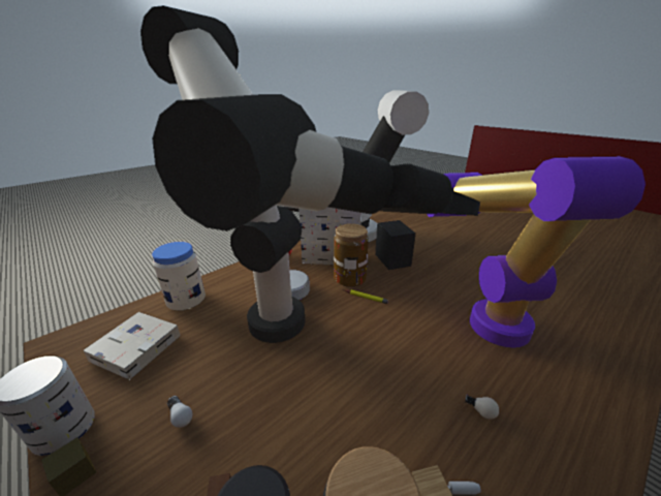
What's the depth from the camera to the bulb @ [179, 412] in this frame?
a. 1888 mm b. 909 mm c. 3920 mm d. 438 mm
d

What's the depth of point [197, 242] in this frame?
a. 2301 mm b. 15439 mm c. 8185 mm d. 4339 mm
a

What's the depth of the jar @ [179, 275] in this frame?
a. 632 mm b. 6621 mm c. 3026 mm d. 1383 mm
a

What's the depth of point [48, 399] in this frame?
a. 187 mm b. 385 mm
b

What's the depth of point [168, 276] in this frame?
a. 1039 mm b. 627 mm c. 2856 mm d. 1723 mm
b

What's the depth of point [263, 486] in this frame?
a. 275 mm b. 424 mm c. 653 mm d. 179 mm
a

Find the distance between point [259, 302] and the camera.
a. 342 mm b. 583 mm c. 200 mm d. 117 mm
b

